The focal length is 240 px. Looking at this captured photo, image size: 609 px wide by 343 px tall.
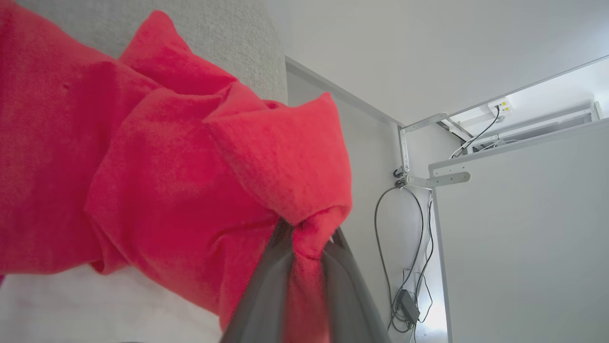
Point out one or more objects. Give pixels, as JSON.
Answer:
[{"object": "garment", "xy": [157, 157]}]

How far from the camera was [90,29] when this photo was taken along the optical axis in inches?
6.11

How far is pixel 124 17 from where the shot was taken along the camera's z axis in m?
0.173
